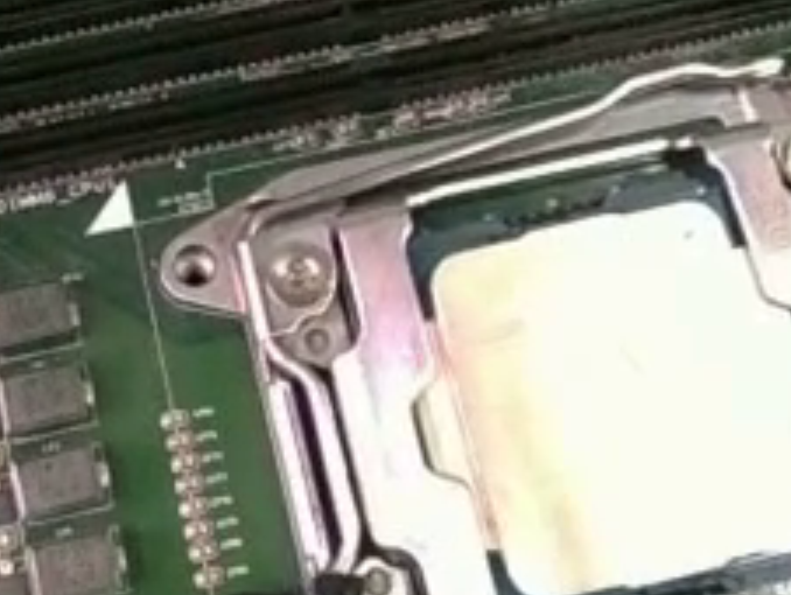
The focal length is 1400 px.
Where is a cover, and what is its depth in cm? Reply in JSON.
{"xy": [411, 470], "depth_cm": 16.6}
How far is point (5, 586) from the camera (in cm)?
16.6
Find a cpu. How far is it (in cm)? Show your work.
Pixel: (638, 376)
Opposite edges: (588, 213), (679, 577)
Span in the image = √((679 − 588)² + (577 − 213)²) = 375 px
Physical span ≈ 4.4 cm
Depth = focal length × physical span / span in the image = 1400 × 4.4 / 375 = 16.4 cm
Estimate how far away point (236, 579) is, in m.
0.168
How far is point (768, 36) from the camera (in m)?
0.191
